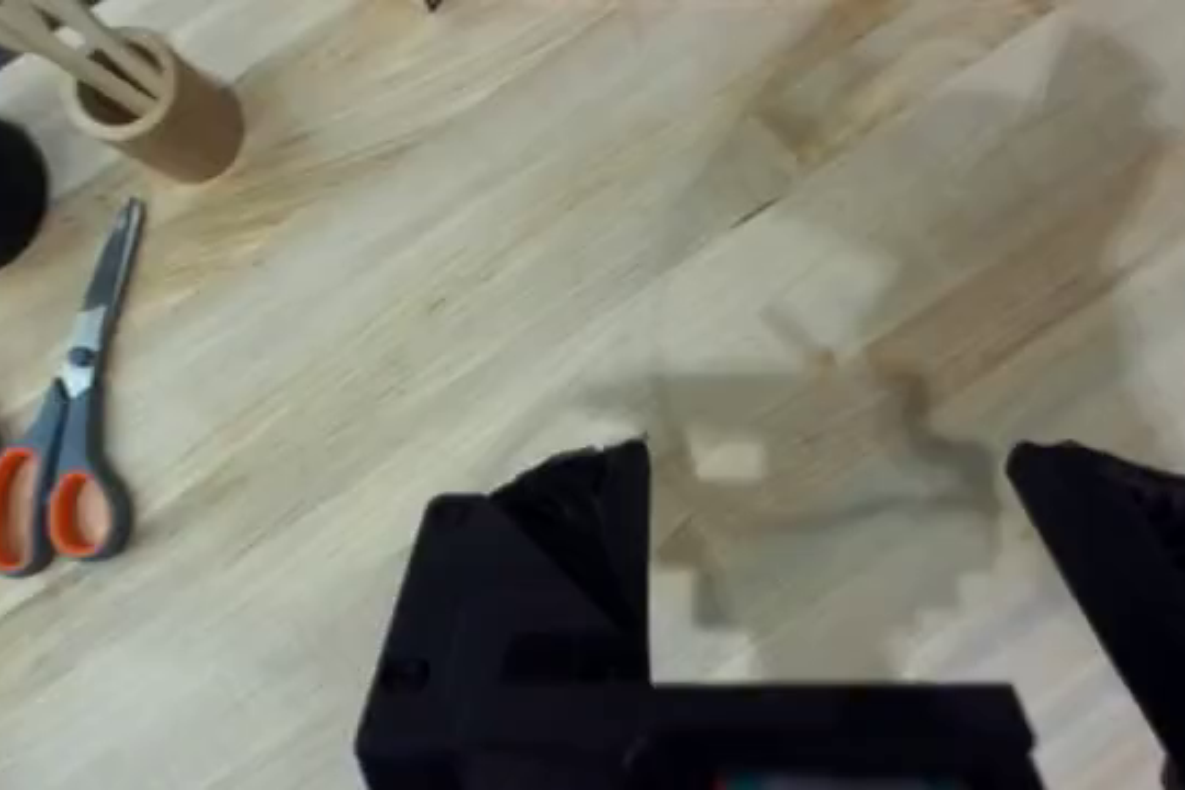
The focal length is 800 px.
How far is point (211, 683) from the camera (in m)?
0.42
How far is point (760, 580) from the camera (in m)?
0.40
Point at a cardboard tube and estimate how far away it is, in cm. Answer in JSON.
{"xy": [181, 139], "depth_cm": 40.7}
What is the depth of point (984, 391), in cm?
40.4
